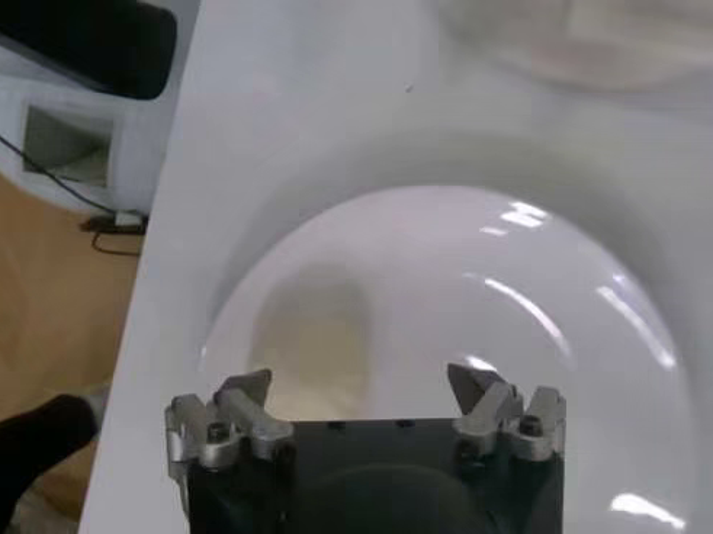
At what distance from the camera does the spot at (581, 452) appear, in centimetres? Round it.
31 cm
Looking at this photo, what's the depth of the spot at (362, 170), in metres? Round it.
0.33 m
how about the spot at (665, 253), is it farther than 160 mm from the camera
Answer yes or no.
yes
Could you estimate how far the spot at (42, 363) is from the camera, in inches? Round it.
44 in
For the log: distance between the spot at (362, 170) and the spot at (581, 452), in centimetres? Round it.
24 cm
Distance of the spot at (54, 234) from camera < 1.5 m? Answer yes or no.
yes
